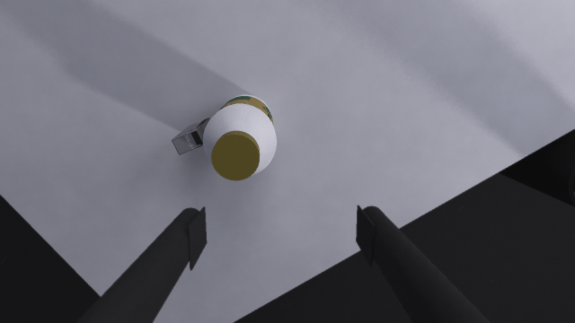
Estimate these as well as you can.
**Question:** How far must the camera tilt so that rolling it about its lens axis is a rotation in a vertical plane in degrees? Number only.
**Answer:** 73

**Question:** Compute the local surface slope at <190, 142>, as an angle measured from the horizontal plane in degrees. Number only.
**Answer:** 0

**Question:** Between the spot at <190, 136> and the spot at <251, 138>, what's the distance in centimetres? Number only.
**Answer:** 8.9

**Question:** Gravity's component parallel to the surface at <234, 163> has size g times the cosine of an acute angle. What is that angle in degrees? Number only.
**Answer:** 90

